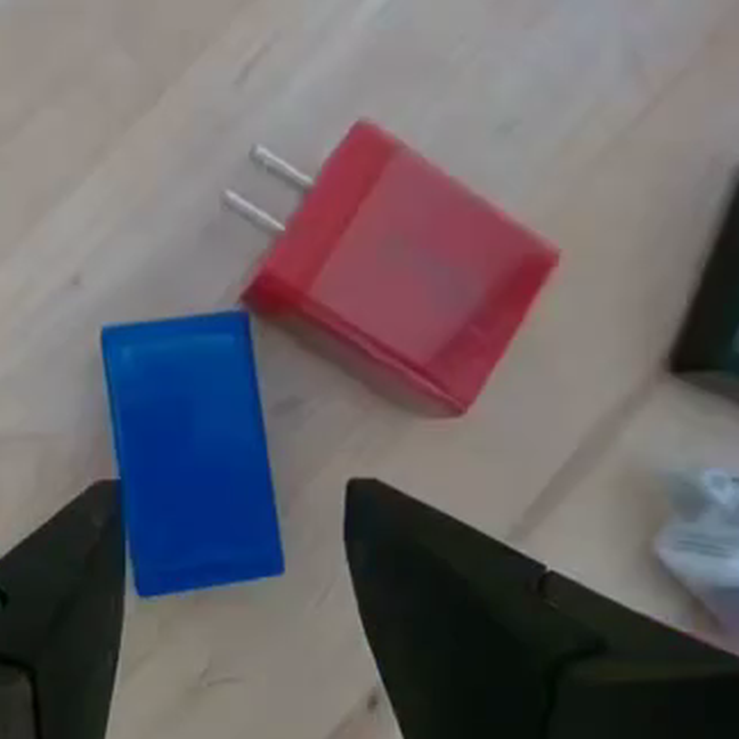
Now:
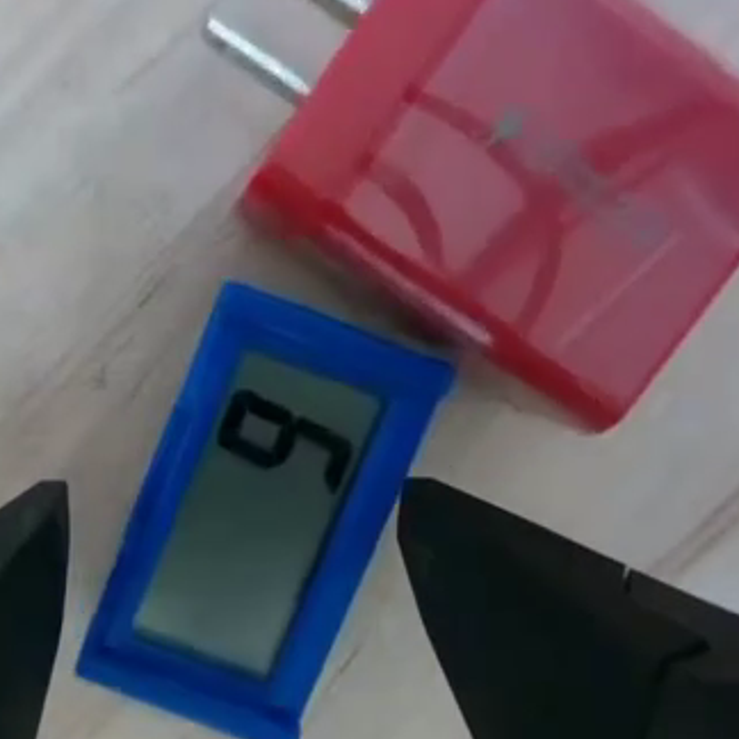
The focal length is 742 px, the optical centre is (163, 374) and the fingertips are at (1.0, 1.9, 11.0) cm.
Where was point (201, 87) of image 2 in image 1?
[217, 228]
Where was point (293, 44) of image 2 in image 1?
[271, 202]
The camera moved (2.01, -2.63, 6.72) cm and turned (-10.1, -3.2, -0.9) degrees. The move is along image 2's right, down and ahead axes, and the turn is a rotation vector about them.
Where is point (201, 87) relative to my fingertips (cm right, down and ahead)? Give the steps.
In image 1: (217, 228)
Lens distortion: small
Without the rotation = (217, 228) rotated by (10.1, 3.2, 0.9) degrees = (266, 86)
Disparity in x = 266 − 201 = 65 px
Pixels from centre = 266 − 163 = 103 px
Depth = (focal length × move right − pixels from centre × move ahead) / disparity = (742 × 2.01 − 103 × 6.72) / 65 = (1491.42 − 692.16) / 65 = 799.26 / 65 = 12.3 cm
Right of the camera = (x − centre x) × depth / focal length = (201 − 163) × 12.3 / 742 = 0.6 cm
Down from the camera = (y − centre y) × depth / focal length = (87 − 374) × 12.3 / 742 = -4.8 cm
From the fingertips = (right, down, depth) − fingertips = (0.6, -4.8, 12.3) − (1.0, 1.9, 11.0) = (-0.4, -6.7, 1.3) cm
Between the fingers? no
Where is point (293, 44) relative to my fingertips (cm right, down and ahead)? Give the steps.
In image 1: (271, 202)
Lens distortion: small
Without the rotation = (271, 202) rotated by (10.1, 3.2, 0.9) degrees = (326, 56)
Disparity in x = 326 − 293 = 33 px
Pixels from centre = 326 − 163 = 163 px
Depth = (focal length × move right − pixels from centre × move ahead) / disparity = (742 × 2.01 − 163 × 6.72) / 33 = (1491.42 − 1095.36) / 33 = 396.06 / 33 = 12.0 cm
Right of the camera = (x − centre x) × depth / focal length = (293 − 163) × 12.0 / 742 = 2.1 cm
Down from the camera = (y − centre y) × depth / focal length = (44 − 374) × 12.0 / 742 = -5.3 cm
From the fingertips = (right, down, depth) − fingertips = (2.1, -5.3, 12.0) − (1.0, 1.9, 11.0) = (1.1, -7.2, 1.0) cm
Between the fingers? no
